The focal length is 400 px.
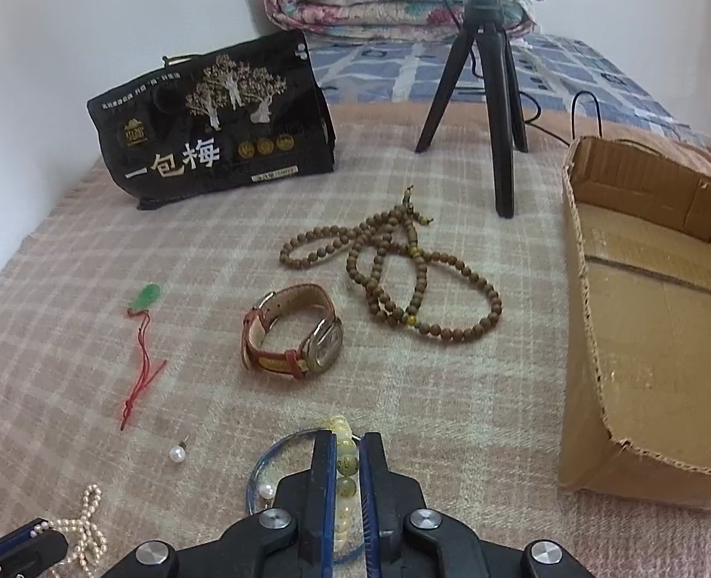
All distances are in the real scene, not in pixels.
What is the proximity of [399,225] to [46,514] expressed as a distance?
32.9 cm

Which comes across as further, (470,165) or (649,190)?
(470,165)

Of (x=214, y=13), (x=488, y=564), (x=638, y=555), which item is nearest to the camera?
(x=488, y=564)

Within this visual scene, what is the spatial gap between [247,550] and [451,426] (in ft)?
0.475

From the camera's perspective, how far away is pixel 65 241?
15.12 inches

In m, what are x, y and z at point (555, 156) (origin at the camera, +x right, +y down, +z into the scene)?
(0.215, -0.149, 0.371)

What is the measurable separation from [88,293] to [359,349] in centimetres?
26.2

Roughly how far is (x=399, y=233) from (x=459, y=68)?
0.173 metres

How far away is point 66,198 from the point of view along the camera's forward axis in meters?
0.478

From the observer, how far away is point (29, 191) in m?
0.422

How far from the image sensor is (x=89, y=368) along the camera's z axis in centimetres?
24.0

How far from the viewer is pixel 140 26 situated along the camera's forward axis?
0.560 metres

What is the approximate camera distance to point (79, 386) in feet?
0.755

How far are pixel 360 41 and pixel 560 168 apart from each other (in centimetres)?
85.8

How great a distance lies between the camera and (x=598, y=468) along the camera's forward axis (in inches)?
4.55

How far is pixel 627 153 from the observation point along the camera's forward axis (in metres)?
0.254

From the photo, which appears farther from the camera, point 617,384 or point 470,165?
point 470,165

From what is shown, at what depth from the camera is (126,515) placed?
0.539 feet

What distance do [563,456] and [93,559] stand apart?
25.5 cm

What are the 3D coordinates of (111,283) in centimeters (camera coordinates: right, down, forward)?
(-21.8, -1.1, 30.6)

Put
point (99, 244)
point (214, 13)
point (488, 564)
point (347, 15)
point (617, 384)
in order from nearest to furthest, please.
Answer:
point (488, 564)
point (617, 384)
point (99, 244)
point (214, 13)
point (347, 15)

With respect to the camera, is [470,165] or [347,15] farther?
[347,15]

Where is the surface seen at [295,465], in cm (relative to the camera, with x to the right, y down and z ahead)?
(-3.0, 8.7, 18.1)
